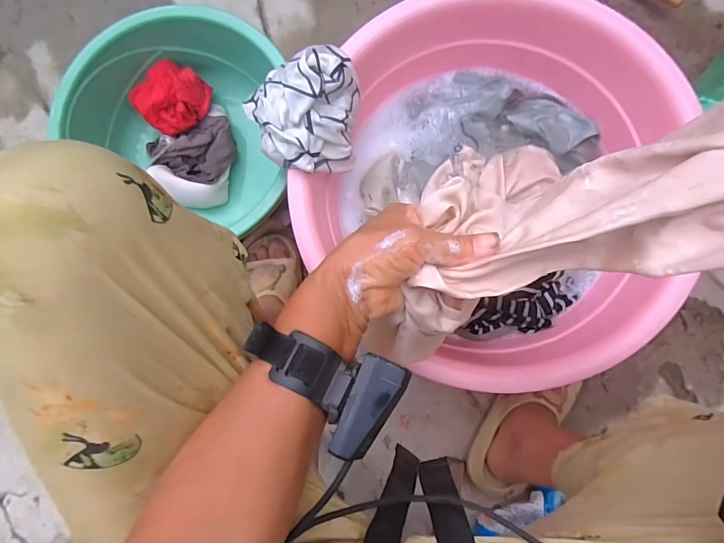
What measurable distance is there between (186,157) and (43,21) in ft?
1.27

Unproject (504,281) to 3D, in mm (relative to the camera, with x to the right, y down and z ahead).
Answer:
(97, 7, 298)

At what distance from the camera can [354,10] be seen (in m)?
0.73

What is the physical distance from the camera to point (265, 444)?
25.9 centimetres

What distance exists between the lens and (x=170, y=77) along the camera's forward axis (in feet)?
2.12

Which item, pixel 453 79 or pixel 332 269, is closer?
pixel 332 269

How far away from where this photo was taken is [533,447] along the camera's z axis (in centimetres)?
55.5

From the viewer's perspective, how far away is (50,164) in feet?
0.68

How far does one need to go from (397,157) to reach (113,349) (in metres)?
0.49

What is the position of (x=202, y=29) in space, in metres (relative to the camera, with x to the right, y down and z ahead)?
(-0.227, -0.344, 0.613)

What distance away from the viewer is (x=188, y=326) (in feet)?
0.85

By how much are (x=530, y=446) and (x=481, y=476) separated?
0.329 feet

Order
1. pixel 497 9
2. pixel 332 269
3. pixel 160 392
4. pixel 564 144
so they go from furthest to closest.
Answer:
pixel 564 144 > pixel 497 9 > pixel 332 269 > pixel 160 392

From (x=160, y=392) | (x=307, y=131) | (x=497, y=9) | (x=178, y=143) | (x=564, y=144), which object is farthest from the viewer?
(x=178, y=143)

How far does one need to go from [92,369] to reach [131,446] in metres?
0.06

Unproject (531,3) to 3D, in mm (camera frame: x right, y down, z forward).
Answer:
(209, -331, 537)

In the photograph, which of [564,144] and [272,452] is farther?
[564,144]

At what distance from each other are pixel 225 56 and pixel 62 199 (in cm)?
52.9

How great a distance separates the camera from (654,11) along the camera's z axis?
0.70 metres

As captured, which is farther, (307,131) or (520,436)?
(520,436)

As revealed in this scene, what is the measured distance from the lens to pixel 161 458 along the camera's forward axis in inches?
10.27

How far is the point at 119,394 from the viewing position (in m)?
0.24

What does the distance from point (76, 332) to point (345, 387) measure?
0.16 m
